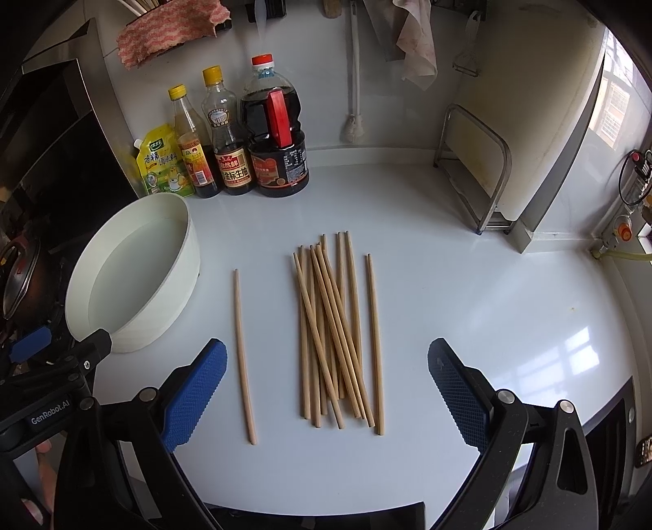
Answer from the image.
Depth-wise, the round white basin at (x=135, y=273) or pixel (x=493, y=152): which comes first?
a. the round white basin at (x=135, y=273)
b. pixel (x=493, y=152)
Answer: b.
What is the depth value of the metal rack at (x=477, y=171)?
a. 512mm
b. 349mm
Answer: b.
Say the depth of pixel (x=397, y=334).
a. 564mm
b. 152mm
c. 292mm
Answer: c.
